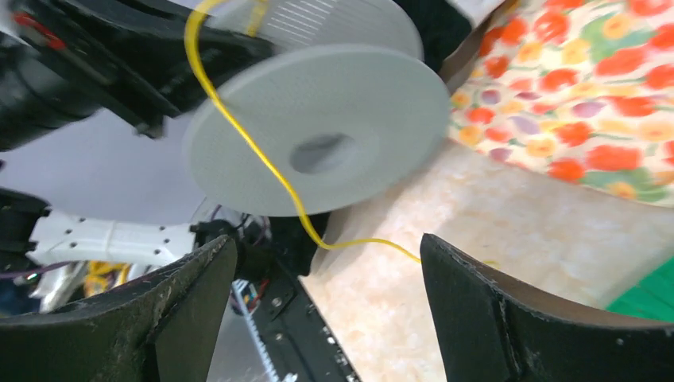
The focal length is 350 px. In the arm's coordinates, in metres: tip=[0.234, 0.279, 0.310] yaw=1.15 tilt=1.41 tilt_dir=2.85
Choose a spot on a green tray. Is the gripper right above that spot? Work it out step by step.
Green tray: at (647, 302)
Where the gripper would land: (503, 320)
Offset right in the picture: about 0.117 m
Offset up in the picture: about -0.001 m
Picture right, in the arm's axes = (cos(yaw), sin(yaw)) = (cos(1.15), sin(1.15)) = (0.408, 0.913)
Picture up, in the arm's axes = (-sin(yaw), cos(yaw)) = (-0.913, 0.408)
Move = offset right * picture right + offset up * picture up = 0.117 * (0.408, 0.913) + (-0.001) * (-0.913, 0.408) = (0.049, 0.106) m
Goal = tip + move = (0.234, 0.279) + (0.049, 0.106) = (0.283, 0.385) m
Distance to move = sqrt(0.049^2 + 0.106^2) = 0.117 m
Lined up (within 0.02 m)? 0.117 >= 0.02, so no
